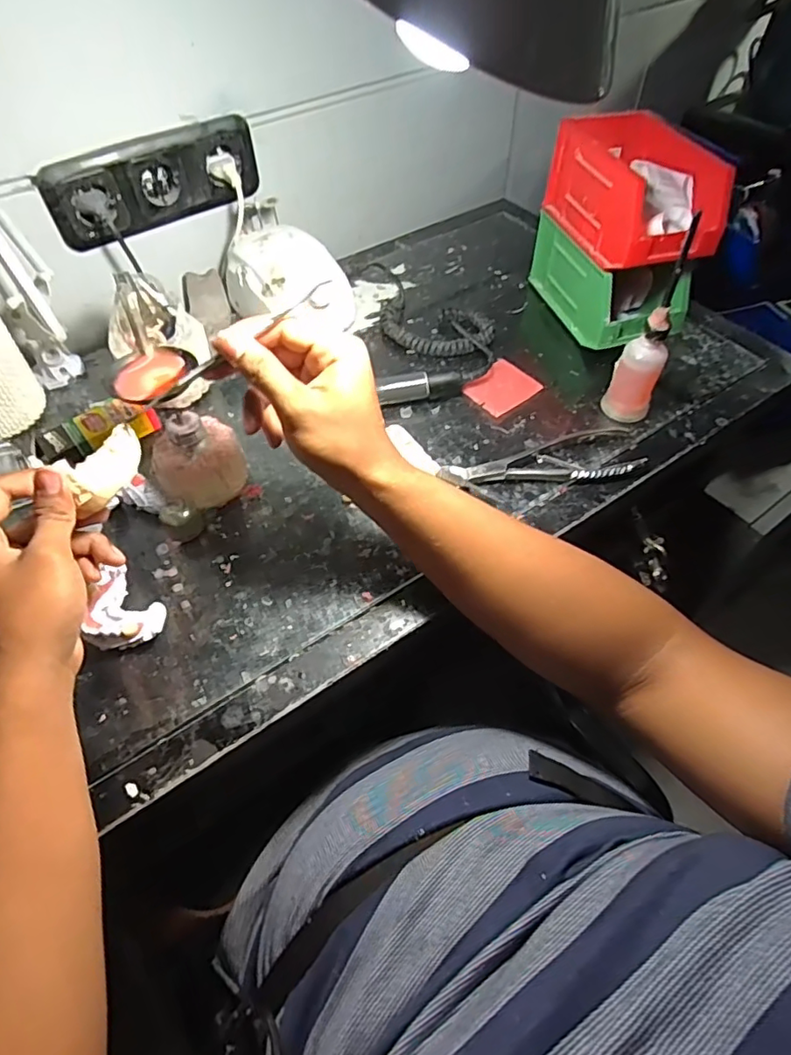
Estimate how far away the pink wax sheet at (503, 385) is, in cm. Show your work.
Opposite edges: (463, 394), (542, 385)
Real size ≈ 8.2 cm
Size in pixels = √((542 − 463)² + (394 − 385)²) = 80 px
Focal length ≈ 570 px
Depth = focal length × real size ÷ size in pixels = 570 × 8.2 ÷ 80 = 58.4 cm
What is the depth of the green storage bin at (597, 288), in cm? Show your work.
Opposite edges: (530, 267), (681, 327)
Real size ≈ 18.1 cm
Size in pixels = √((681 − 530)² + (327 − 267)²) = 162 px
Depth = focal length × real size ÷ size in pixels = 570 × 18.1 ÷ 162 = 63.7 cm
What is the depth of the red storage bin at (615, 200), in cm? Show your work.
Opposite edges: (544, 190), (733, 190)
Real size ≈ 18.7 cm
Size in pixels = 733 − 544 = 189 px
Depth = focal length × real size ÷ size in pixels = 570 × 18.7 ÷ 189 = 56.4 cm
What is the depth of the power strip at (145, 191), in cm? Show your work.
Opposite edges: (49, 214), (253, 147)
Real size ≈ 22.3 cm
Size in pixels = √((253 − 49)² + (214 − 147)²) = 215 px
Depth = focal length × real size ÷ size in pixels = 570 × 22.3 ÷ 215 = 59.1 cm
